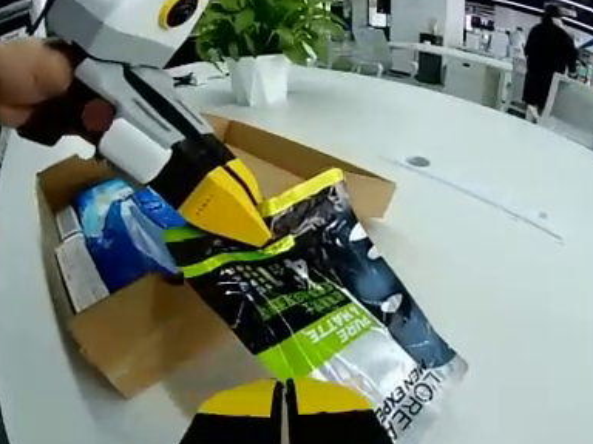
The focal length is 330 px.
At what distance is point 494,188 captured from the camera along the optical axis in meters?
0.42

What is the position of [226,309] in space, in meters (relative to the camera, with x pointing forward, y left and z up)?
(0.147, 0.033, -0.041)

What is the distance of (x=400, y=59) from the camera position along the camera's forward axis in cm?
368.0

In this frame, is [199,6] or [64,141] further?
[64,141]

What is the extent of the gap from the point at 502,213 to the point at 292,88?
0.72m

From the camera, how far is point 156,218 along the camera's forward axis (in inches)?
9.47

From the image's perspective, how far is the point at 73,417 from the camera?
6.55 inches

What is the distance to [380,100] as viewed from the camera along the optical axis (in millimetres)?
786

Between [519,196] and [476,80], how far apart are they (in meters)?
2.81

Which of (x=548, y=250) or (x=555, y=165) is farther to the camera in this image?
(x=555, y=165)

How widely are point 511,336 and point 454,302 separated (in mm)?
63

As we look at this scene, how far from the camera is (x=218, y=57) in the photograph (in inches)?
29.53

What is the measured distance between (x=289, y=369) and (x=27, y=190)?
645 millimetres

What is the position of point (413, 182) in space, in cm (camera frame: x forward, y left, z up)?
(42.9, -16.1, 5.6)

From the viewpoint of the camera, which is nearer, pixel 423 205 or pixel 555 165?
pixel 423 205

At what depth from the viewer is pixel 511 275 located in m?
0.28

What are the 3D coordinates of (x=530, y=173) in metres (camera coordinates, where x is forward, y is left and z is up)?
(0.467, -0.417, 0.092)

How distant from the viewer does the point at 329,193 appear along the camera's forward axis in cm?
19.4

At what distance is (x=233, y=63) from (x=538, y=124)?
6.069 ft

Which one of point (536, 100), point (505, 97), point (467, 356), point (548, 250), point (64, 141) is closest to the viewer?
point (467, 356)

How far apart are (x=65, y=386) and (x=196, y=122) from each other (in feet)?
0.75

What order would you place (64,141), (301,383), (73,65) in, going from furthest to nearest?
(64,141) > (73,65) > (301,383)

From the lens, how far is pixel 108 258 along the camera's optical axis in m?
0.21
